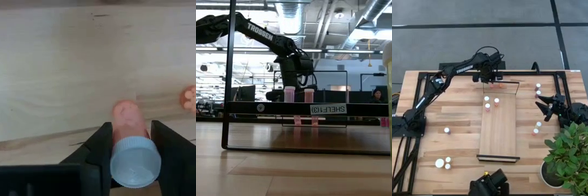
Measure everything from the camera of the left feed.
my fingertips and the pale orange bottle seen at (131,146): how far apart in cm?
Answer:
3.1 centimeters.
